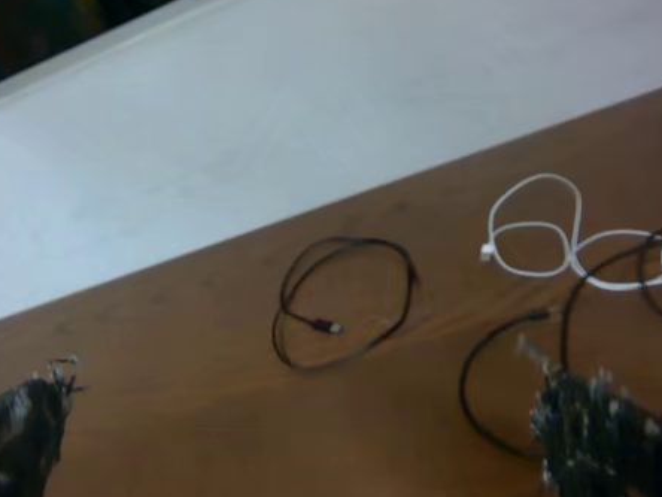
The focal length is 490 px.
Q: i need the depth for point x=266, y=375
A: I'd estimate 579 millimetres.
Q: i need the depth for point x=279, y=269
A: I'd estimate 736 millimetres.
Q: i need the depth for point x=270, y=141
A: I'd estimate 755 millimetres.
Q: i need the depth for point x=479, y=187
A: I'd estimate 737 millimetres.
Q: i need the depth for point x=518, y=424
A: I'd estimate 447 millimetres.
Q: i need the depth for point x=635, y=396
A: I'd estimate 437 millimetres.
